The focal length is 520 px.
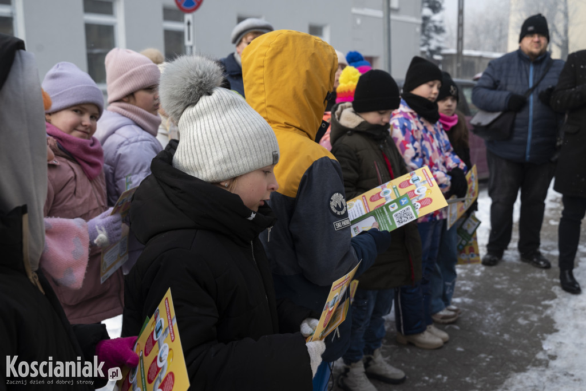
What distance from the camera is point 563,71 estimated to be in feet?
15.1

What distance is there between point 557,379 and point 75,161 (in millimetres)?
2990

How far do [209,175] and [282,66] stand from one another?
693mm

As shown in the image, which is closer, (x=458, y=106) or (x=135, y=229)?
(x=135, y=229)

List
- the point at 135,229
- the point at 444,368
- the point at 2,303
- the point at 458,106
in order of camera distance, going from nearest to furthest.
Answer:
the point at 2,303
the point at 135,229
the point at 444,368
the point at 458,106

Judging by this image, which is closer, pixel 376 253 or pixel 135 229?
pixel 135 229

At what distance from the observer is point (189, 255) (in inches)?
54.2

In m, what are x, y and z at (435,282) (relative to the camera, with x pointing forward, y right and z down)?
(3.91, 1.06, 0.65)

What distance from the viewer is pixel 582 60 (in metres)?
4.52

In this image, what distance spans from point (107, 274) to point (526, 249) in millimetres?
4442

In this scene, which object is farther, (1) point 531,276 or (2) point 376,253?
(1) point 531,276

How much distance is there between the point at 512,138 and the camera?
16.8 ft

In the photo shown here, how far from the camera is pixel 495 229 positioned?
5.38 meters

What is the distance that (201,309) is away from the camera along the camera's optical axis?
1336 millimetres

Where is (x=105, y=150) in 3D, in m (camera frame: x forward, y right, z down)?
(2.89, -1.03, -0.25)

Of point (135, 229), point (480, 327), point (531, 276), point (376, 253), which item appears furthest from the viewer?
point (531, 276)

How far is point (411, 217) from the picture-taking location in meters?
2.42

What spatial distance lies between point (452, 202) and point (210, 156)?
7.99 ft

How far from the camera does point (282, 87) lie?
6.68ft

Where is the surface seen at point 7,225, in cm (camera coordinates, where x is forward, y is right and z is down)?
(106, -58, 6)

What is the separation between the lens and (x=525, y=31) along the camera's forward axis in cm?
507

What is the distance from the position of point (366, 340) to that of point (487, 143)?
3.05 m

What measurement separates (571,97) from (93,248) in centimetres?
406
